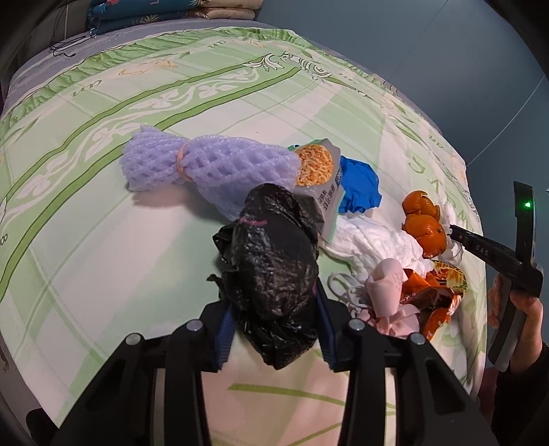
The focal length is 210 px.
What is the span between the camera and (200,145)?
0.116 metres

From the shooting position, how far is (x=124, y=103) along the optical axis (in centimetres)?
18.1

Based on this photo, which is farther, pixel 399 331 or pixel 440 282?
pixel 440 282

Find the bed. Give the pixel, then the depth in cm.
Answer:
[103,213], 11.7 cm

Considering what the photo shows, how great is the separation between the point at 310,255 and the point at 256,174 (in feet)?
0.173

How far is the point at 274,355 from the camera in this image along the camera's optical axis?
0.091m

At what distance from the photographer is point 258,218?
0.324ft

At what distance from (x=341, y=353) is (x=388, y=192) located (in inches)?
9.90

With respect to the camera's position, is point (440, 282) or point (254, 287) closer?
point (254, 287)

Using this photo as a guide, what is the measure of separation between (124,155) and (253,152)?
0.094 m

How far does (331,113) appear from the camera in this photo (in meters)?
0.319

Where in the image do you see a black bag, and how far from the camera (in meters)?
(271, 271), 0.088 meters

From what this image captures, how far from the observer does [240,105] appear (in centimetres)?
24.6

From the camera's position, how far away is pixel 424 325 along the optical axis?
11.5 cm

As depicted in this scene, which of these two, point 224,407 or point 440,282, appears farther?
point 440,282

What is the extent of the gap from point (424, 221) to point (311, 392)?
21.5 centimetres

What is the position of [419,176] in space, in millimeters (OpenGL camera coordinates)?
(276, 108, -323)

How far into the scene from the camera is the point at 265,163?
4.47 inches

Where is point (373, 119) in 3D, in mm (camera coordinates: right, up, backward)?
(213, 243, -369)
